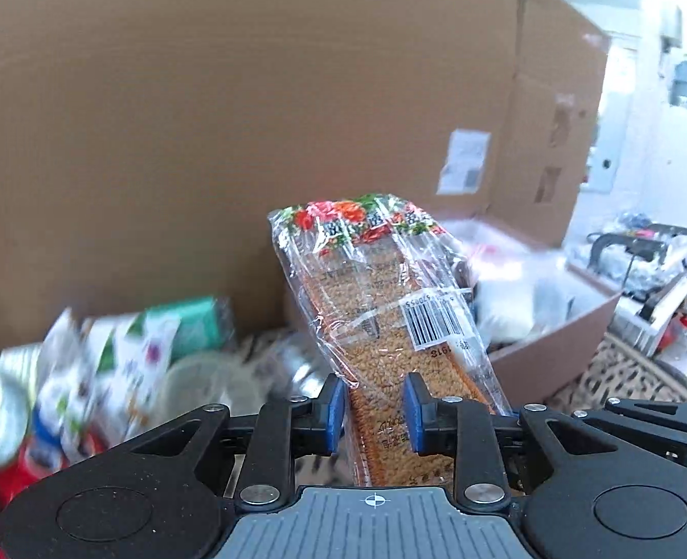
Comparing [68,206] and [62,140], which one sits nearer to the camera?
[62,140]

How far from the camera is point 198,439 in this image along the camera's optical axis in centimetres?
7.8

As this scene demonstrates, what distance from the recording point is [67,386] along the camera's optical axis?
233 mm

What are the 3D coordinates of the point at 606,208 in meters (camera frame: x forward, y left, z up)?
(0.864, -0.722, 0.204)

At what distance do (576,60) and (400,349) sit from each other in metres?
0.679

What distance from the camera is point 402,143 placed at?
44.2 cm

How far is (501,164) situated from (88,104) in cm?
55.1

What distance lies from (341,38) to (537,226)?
0.529 meters

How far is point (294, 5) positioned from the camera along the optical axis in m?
0.303

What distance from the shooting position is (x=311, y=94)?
362mm

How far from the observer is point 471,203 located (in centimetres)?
54.8

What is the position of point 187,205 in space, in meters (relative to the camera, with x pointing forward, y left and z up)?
(0.361, 0.159, 0.075)

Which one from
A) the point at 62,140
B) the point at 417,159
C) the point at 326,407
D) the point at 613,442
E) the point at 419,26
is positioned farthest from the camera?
the point at 417,159

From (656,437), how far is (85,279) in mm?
476

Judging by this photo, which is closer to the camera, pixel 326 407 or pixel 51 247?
pixel 326 407

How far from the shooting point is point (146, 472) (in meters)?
0.063

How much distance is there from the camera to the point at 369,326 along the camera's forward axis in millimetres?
160

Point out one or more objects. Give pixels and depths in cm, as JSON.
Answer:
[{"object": "tall cardboard wall", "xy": [202, 123], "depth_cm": 32.8}]
